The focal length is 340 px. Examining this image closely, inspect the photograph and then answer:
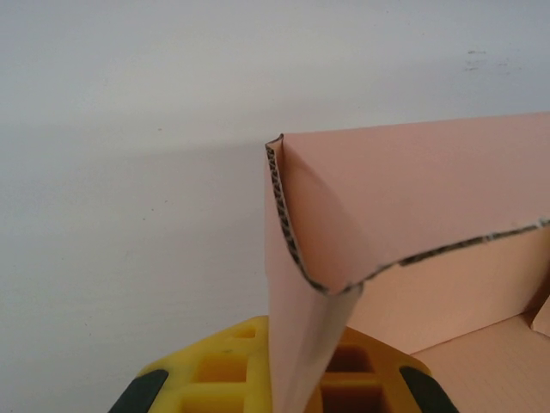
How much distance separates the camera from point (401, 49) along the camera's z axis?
343 mm

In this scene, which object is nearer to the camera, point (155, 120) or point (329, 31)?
point (155, 120)

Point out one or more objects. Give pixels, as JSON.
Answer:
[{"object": "box", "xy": [412, 199]}]

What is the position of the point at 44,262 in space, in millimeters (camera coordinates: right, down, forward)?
(-138, 34, 202)

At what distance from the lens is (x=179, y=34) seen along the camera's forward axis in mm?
318

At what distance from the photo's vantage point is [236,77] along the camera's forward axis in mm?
299

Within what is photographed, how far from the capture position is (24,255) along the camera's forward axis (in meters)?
0.203

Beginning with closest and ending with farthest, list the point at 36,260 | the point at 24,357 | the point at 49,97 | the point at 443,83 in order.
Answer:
the point at 24,357 < the point at 36,260 < the point at 49,97 < the point at 443,83

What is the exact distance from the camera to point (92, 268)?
20.3cm

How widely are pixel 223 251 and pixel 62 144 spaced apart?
14.7cm

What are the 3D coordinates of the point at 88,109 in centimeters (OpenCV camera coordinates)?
(-14.5, -7.7, 26.5)

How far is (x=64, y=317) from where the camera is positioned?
18.7cm

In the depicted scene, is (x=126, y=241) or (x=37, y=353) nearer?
(x=37, y=353)

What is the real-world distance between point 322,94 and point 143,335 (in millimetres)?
236

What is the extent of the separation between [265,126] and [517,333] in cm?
21.8

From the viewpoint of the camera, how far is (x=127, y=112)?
0.268 metres

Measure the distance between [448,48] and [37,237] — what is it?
40.6cm

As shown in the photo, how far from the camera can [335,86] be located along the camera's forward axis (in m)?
0.305
